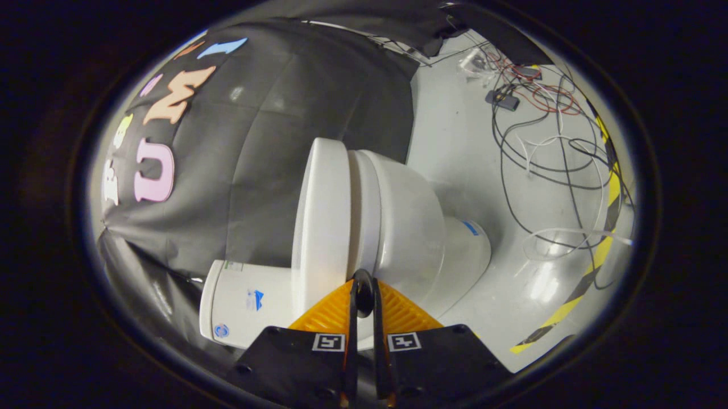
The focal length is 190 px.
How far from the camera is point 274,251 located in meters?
0.662

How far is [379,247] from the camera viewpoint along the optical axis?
0.498 ft

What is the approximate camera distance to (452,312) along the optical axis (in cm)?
40.1

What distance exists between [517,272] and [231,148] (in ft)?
3.014

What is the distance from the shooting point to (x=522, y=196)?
1.014 ft

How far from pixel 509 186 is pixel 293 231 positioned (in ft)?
2.355

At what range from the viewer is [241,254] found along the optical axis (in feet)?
1.999

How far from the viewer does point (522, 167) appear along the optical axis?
1.016 feet

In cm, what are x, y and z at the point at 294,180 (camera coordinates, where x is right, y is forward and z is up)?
(-26.3, 61.5, 12.8)

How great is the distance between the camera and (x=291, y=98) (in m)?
0.509

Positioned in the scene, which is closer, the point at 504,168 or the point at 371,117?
the point at 504,168

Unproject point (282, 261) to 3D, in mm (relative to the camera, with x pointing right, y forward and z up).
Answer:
(-353, 687, -235)

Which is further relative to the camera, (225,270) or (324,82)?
(324,82)

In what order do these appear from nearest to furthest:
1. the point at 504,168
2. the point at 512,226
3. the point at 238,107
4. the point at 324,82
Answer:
1. the point at 512,226
2. the point at 504,168
3. the point at 238,107
4. the point at 324,82

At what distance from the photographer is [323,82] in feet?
1.739

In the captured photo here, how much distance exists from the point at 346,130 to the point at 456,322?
79.8 centimetres

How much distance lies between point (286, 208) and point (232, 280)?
35.4 centimetres

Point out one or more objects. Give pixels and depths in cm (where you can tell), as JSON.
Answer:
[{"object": "tank", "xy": [242, 307], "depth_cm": 31.6}, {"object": "closed toilet lid", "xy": [321, 216]}, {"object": "bare floor", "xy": [455, 147], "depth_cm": 53.1}, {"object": "black wall", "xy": [267, 147], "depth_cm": 54.2}, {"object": "toilet bowl", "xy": [410, 227]}]
